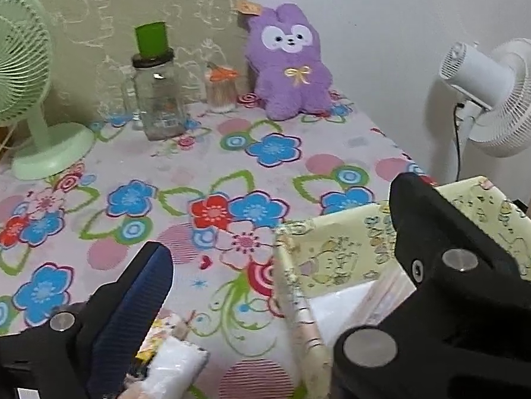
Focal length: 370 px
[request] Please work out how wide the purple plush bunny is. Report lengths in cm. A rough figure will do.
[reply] For the purple plush bunny, the width is 12 centimeters.
